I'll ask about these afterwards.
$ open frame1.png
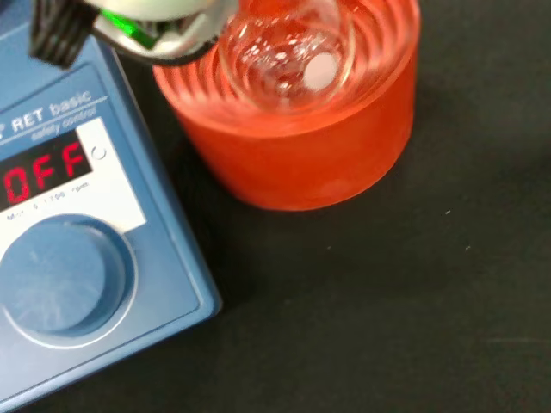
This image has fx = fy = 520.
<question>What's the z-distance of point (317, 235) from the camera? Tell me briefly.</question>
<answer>Roughly 19.6 cm from the viewpoint.</answer>
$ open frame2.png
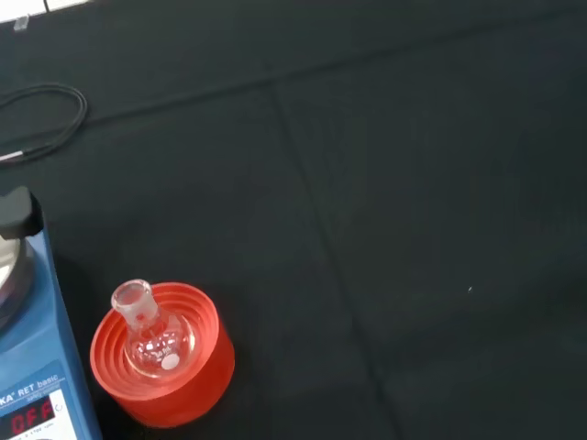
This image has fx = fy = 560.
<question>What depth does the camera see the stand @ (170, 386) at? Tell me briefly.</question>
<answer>Depth: 38.3 cm.</answer>
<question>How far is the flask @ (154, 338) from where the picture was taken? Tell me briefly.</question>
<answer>Its depth is about 39.3 cm.</answer>
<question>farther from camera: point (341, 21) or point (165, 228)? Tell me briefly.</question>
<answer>That would be point (341, 21).</answer>
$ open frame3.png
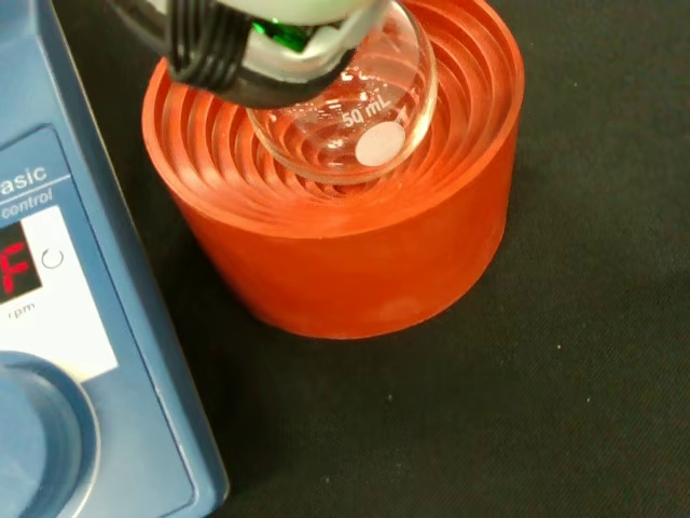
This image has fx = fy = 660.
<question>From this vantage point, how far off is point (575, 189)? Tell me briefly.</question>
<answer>It's 19.7 cm away.</answer>
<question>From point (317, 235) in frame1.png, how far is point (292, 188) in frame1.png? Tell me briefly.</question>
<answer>Looks like 2.1 cm.</answer>
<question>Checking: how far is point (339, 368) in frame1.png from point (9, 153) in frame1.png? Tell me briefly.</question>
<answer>I get 12.7 cm.</answer>
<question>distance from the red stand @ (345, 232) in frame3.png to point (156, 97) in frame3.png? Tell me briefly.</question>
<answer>About 6.4 cm, straight-line.</answer>
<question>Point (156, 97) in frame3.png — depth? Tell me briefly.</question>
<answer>Roughly 16.5 cm.</answer>
